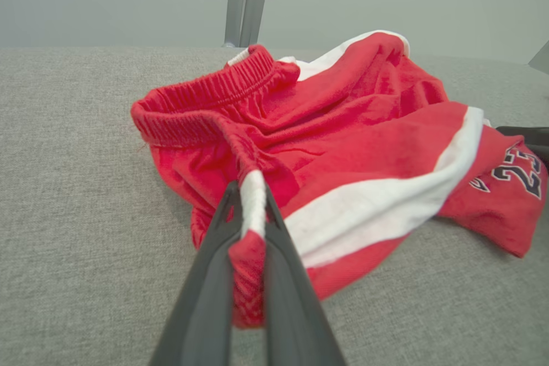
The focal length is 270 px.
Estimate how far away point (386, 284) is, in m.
0.134
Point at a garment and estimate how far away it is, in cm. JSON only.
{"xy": [355, 122], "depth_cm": 18.4}
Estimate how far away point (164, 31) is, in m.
0.537
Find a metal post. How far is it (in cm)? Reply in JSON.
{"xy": [249, 14], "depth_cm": 55.1}
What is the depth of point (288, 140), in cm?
16.2
